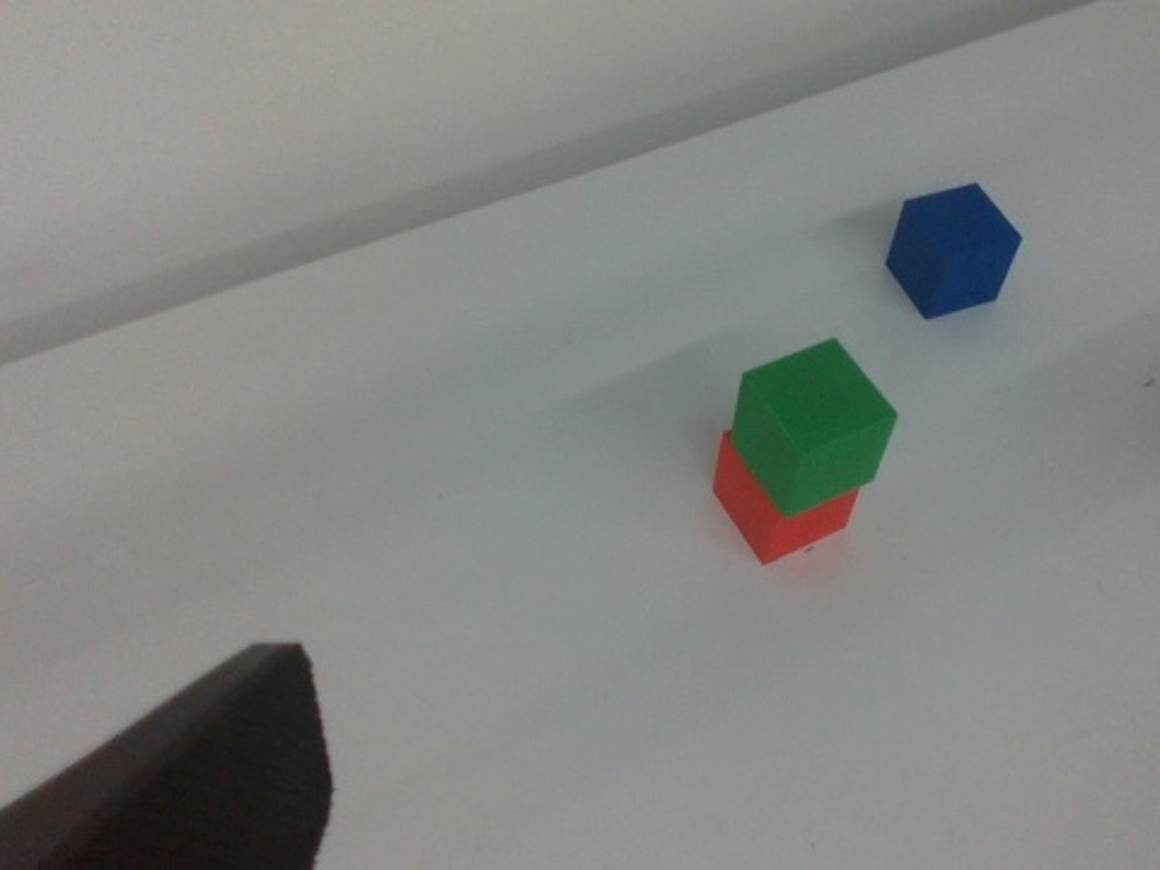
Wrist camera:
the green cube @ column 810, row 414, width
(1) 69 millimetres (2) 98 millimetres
1
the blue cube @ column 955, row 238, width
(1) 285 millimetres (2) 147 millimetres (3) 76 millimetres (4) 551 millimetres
3
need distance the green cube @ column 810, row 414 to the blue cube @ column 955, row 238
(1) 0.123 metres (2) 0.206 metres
2
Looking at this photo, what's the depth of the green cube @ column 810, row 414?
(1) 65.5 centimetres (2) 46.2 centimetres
2
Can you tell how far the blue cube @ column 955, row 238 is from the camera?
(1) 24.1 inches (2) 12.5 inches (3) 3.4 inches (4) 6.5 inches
1
